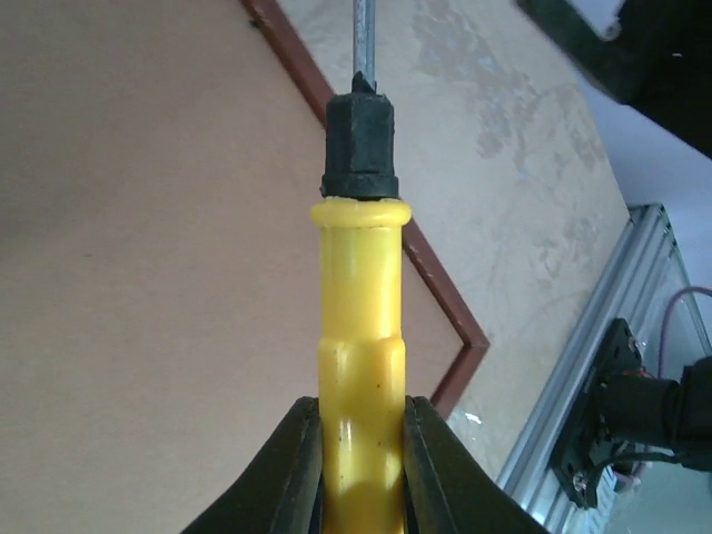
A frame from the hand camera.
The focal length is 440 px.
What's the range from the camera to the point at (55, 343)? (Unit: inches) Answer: 6.6 in.
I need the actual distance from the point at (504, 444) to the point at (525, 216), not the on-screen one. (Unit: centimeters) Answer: 19.5 cm.
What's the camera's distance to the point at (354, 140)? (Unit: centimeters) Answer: 7.8 cm.
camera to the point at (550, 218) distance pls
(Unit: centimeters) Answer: 41.4 cm.
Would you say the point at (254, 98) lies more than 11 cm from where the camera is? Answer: Yep.
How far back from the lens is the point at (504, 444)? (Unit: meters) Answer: 0.341 m.
